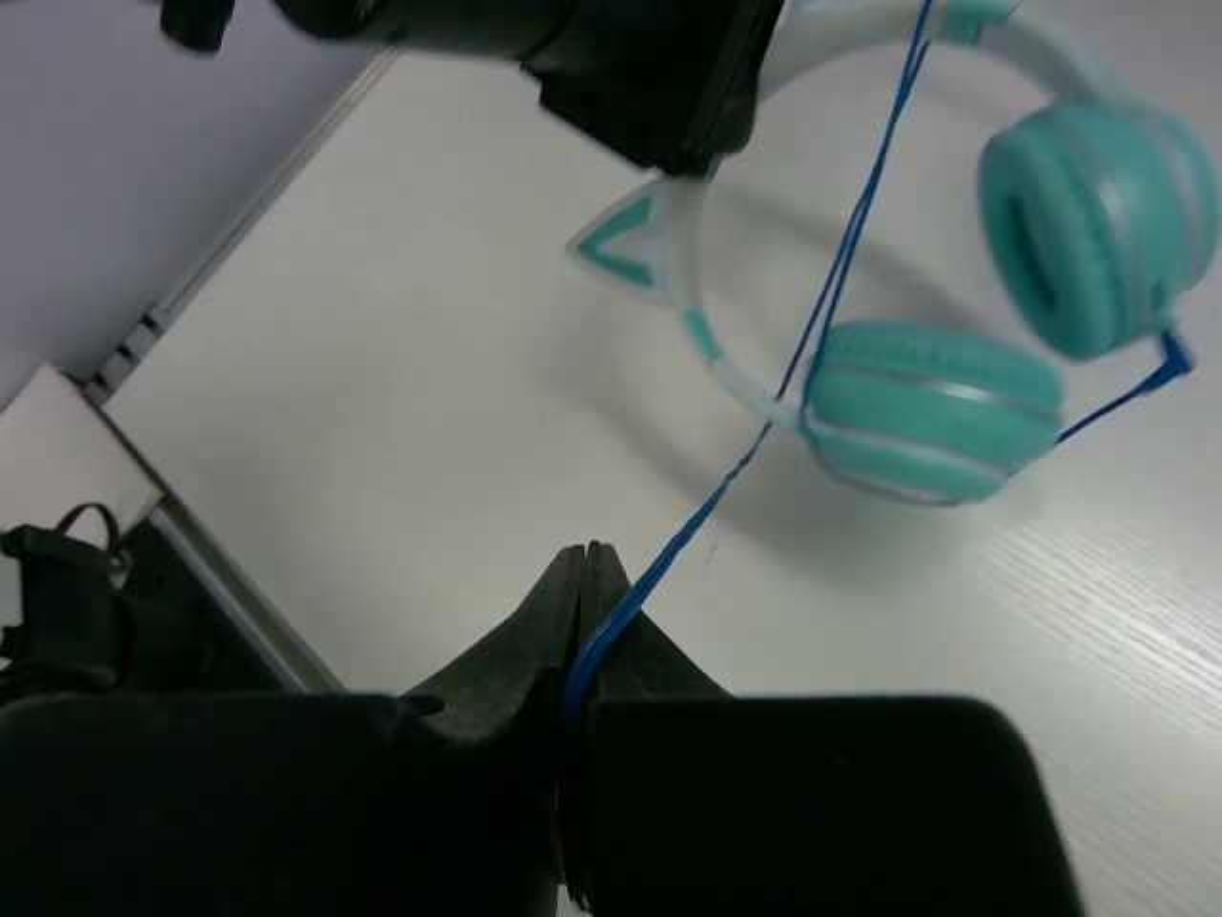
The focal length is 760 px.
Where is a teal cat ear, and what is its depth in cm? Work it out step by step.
Position in the image: (621, 247)
Endpoints: (569, 243), (663, 241)
Size in the image = sqrt((663 - 569)**2 + (243 - 241)**2) = 94 px
Real size ~ 4.0 cm
Distance = focal length * real size / size in the image = 760 * 4.0 / 94 = 32.3 cm
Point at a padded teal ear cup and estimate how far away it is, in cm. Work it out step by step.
Position in the image: (930, 415)
Endpoints: (809, 386), (1054, 440)
Size in the image = sqrt((1054 - 809)**2 + (440 - 386)**2) = 251 px
Real size ~ 8.3 cm
Distance = focal length * real size / size in the image = 760 * 8.3 / 251 = 25.1 cm
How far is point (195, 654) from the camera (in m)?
0.437
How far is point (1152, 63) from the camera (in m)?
0.394
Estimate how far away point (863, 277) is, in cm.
40.6
